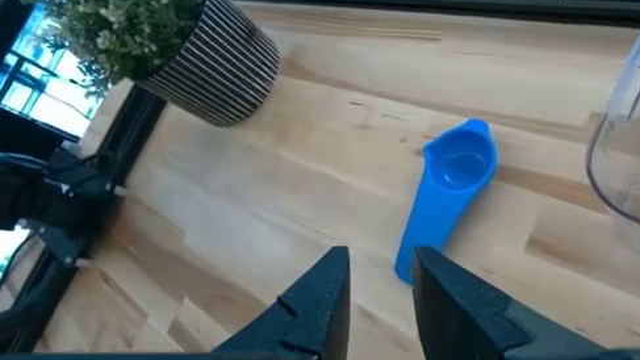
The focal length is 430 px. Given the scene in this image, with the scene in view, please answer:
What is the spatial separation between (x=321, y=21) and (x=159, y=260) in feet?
1.106

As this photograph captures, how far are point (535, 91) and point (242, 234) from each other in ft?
1.004

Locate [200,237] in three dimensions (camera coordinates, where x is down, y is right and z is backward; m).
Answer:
(0.064, -0.133, -0.484)

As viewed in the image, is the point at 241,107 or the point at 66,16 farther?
the point at 241,107

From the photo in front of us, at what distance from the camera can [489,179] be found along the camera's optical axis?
0.303m

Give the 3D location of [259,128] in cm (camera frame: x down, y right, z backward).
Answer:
(-5.9, -6.8, -49.3)

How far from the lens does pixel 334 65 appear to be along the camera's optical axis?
0.461 meters

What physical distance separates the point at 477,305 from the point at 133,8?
1.277ft

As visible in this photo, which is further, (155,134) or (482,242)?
(155,134)

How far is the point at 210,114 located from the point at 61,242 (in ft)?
0.963

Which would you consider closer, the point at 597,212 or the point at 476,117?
the point at 597,212

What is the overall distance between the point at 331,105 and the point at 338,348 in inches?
14.97

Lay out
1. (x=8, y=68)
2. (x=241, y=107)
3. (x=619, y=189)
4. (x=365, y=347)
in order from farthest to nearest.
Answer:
(x=8, y=68) → (x=241, y=107) → (x=365, y=347) → (x=619, y=189)

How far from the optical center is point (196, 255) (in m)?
0.477

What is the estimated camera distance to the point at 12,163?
1.702ft

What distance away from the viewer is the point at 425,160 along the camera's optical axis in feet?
1.102

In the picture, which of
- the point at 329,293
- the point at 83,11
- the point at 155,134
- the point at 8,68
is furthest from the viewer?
the point at 8,68

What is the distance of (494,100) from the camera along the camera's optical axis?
1.123 ft

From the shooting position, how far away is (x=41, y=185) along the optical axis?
0.547 meters

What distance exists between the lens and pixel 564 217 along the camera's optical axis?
0.284m

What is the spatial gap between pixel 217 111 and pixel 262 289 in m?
0.208

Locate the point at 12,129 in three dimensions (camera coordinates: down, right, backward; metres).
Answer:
(-0.105, -0.638, -0.920)

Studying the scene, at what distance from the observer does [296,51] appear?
50.3cm
